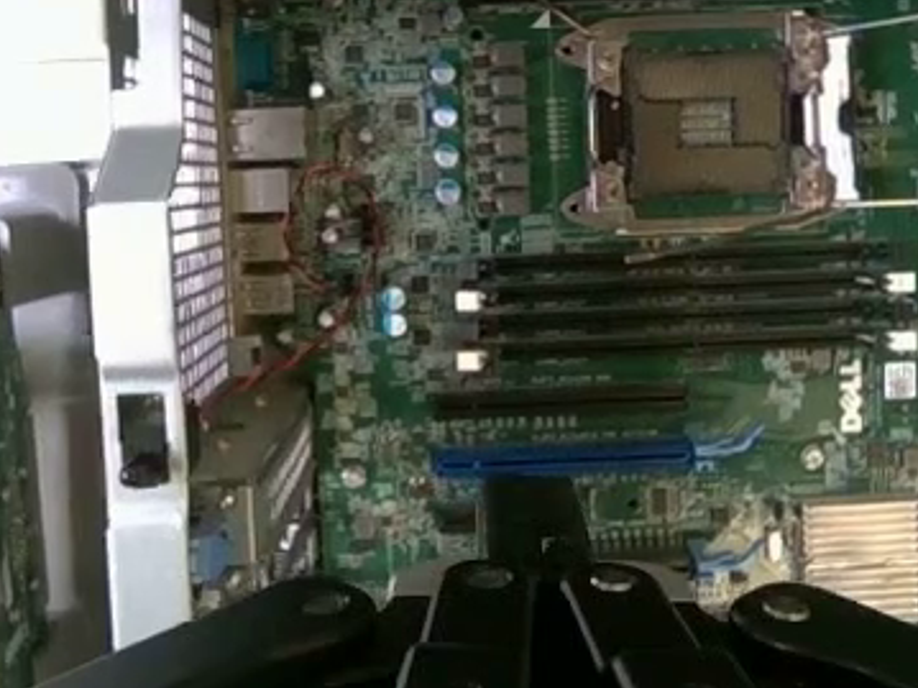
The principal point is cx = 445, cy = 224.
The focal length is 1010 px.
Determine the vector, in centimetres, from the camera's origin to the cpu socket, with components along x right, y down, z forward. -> (9.2, -3.6, 35.4)
